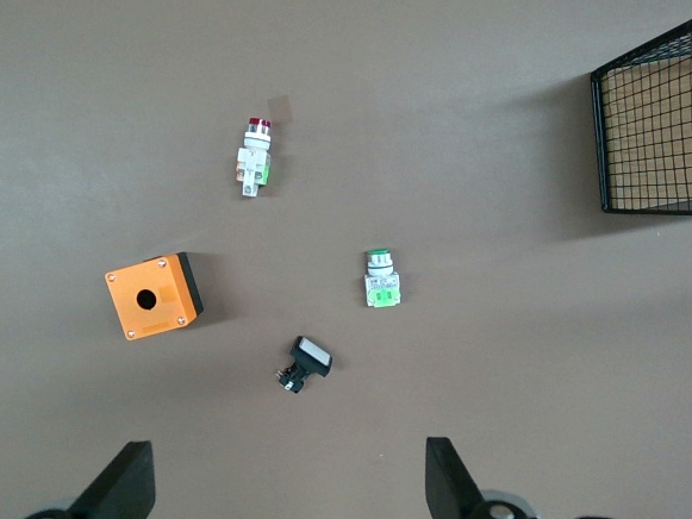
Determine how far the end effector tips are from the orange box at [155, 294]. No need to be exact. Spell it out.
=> Fourteen inches
